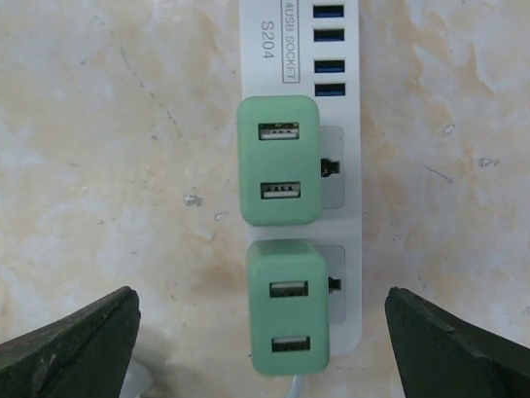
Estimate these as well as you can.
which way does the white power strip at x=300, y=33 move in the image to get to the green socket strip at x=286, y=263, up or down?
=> down
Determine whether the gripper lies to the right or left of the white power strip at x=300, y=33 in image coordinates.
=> left
